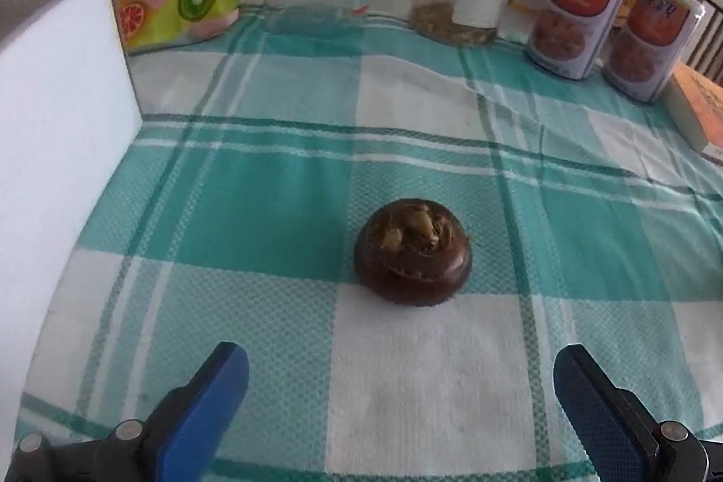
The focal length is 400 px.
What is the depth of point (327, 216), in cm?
17.7
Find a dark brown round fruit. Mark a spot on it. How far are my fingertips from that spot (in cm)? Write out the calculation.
Where the fingertips would meet: at (398, 339), depth ≈ 13.1 cm
Dark brown round fruit: at (412, 250), depth ≈ 14.5 cm
Ahead = object depth − fingertip depth = 14.5 − 13.1 = 1.4 cm
Right of the fingertips ≈ 0.5 cm
Down from the fingertips ≈ -3.0 cm
Distance = √(ahead² + right² + down²) = √(1.4² + 0.5² + (-3.0)²) = 3.3 cm
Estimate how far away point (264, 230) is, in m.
0.168
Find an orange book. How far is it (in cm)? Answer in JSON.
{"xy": [715, 120], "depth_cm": 28.9}
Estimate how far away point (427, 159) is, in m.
0.209
